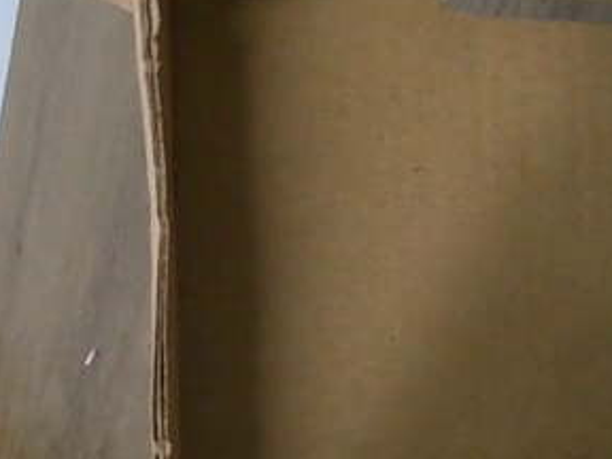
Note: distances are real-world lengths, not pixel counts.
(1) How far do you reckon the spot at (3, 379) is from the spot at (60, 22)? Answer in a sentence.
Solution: The direct distance between the spot at (3, 379) and the spot at (60, 22) works out to 0.243 m.
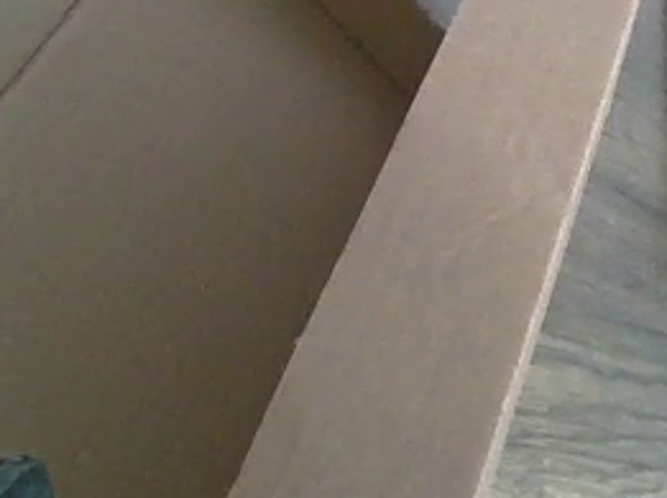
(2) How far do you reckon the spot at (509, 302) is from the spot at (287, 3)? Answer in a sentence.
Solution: The direct distance between the spot at (509, 302) and the spot at (287, 3) works out to 0.162 m.
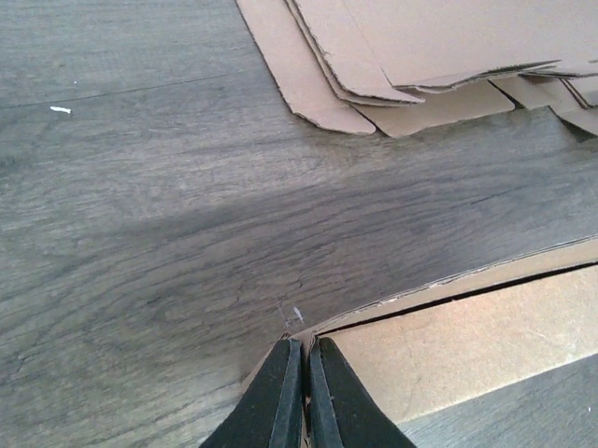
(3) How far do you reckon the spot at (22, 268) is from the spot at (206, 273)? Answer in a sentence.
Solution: The direct distance between the spot at (22, 268) and the spot at (206, 273) works out to 0.111 m.
